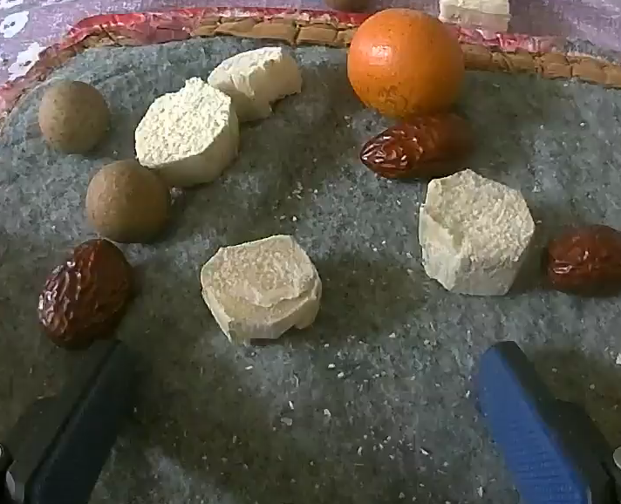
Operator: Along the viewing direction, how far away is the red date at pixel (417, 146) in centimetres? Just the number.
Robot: 14.6
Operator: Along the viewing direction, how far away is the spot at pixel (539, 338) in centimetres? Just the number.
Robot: 12.5
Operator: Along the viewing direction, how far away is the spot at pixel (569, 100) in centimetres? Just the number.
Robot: 16.9
